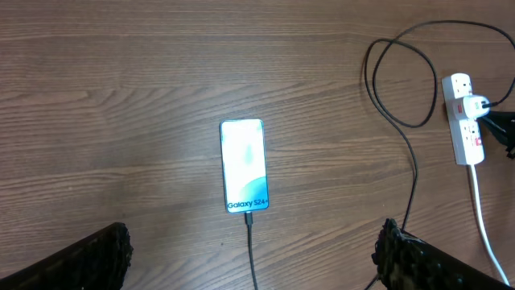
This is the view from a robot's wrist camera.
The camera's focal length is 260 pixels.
the phone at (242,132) offset left or right of the gripper = left 1.1 in
jaw tips to the phone forward along the gripper's pointing direction = 13.7 in
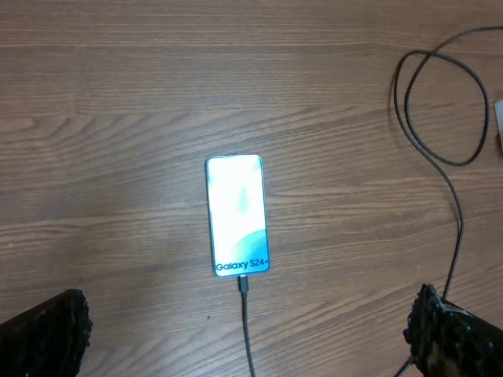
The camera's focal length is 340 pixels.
the phone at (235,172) offset left or right of the gripper = left 1.1 in
jaw tips to the phone forward along the gripper's pointing direction = 13.7 in
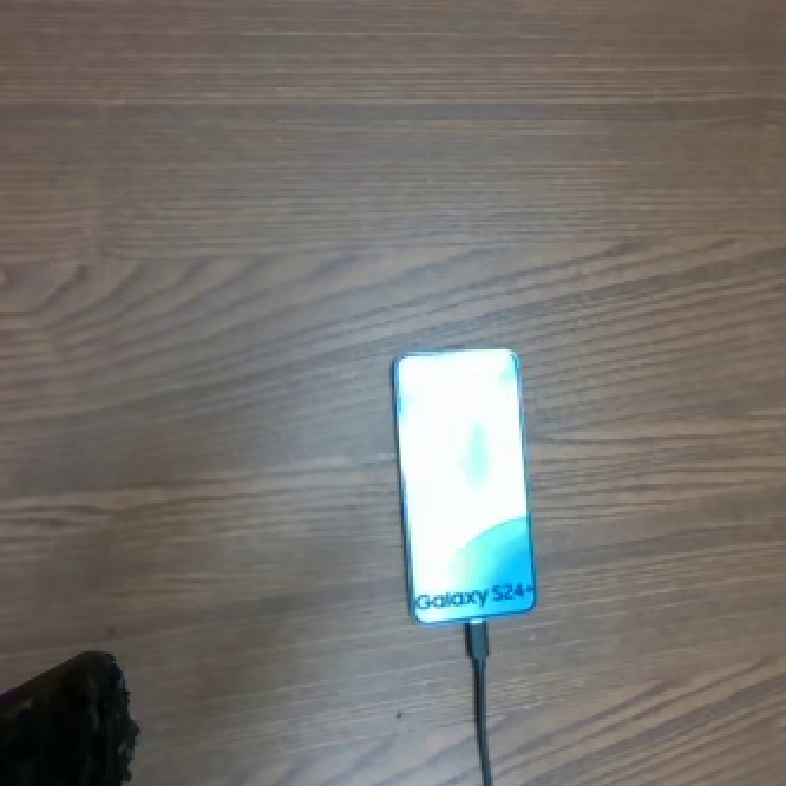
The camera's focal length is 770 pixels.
the phone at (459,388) offset left or right of the gripper = left 1.1 in
jaw tips to the phone forward along the gripper's pointing direction = 13.7 in
